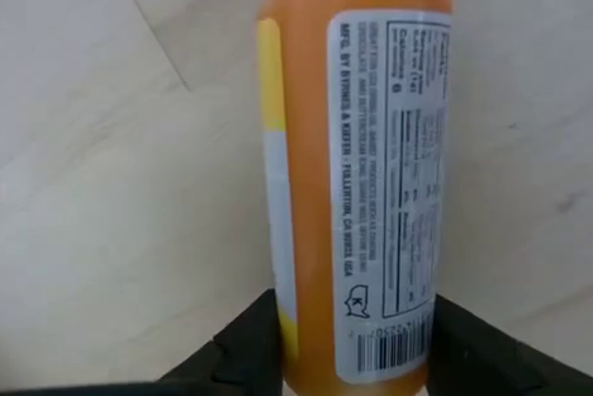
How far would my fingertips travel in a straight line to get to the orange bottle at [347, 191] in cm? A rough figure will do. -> 5 cm
